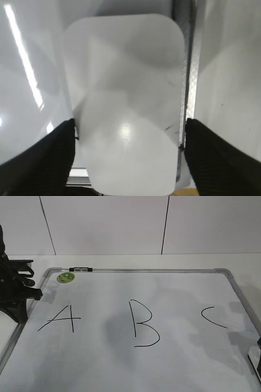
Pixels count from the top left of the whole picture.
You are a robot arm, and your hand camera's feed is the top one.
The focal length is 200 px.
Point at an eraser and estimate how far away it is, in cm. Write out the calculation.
Location: (126, 93)
Opposite edges: (73, 105), (181, 105)
Span in pixels = 181 − 73 = 108 px
True span ≈ 6.1 cm
Distance from the camera = focal length × true span ÷ span in pixels = 200 × 6.1 ÷ 108 = 11.3 cm
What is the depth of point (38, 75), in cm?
15.2
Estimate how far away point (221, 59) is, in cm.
13.4
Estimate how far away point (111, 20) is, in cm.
9.2
